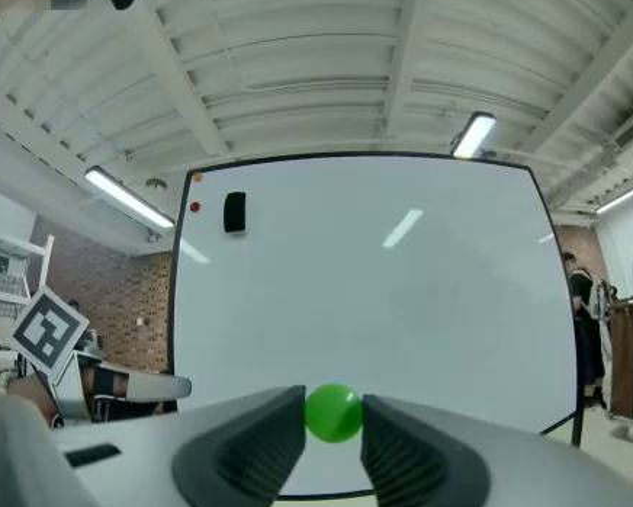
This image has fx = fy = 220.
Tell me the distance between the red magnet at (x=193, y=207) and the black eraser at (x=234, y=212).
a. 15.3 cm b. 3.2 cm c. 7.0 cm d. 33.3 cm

a

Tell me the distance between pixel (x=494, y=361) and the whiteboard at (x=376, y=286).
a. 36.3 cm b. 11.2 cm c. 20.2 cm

a

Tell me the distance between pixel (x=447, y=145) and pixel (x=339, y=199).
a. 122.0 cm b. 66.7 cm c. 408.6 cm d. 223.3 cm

d

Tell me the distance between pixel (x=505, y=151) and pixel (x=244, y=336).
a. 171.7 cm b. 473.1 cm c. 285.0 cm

c

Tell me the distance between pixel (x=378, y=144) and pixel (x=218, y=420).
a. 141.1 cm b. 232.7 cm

b

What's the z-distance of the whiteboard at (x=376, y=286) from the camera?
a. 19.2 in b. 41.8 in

a

